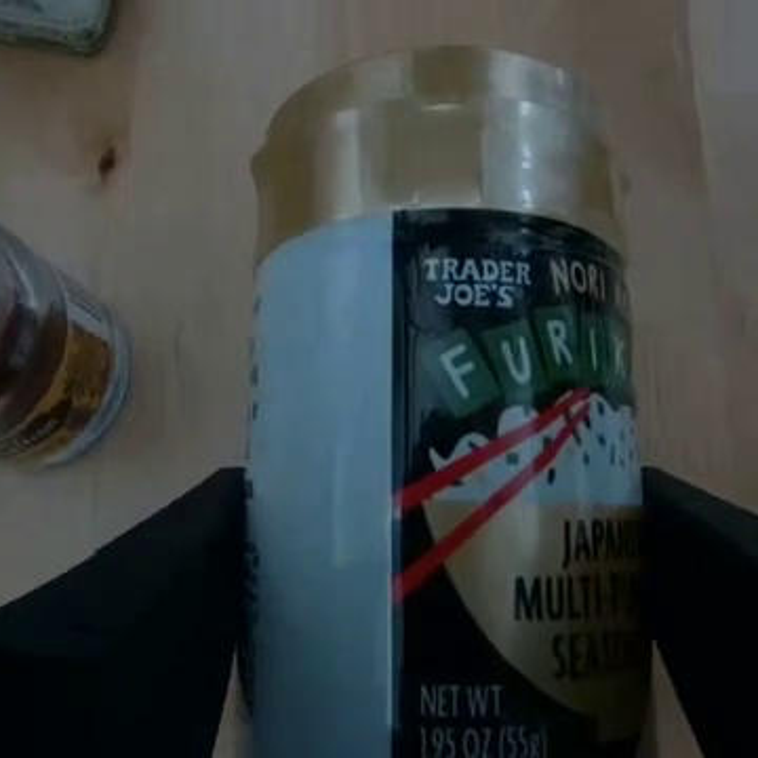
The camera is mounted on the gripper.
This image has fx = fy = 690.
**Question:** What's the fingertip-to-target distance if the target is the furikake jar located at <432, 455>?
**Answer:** About 35 millimeters from the furikake jar located at <432, 455>.

